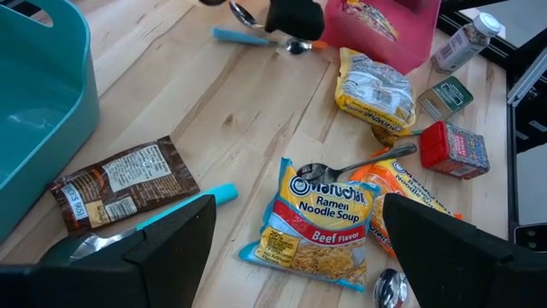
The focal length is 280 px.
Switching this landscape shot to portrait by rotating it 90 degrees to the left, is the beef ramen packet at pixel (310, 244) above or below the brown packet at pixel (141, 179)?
above

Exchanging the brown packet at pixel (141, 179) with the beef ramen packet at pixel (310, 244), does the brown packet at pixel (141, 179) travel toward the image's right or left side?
right

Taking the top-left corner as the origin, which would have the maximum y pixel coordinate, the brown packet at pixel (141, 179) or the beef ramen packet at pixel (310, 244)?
the beef ramen packet

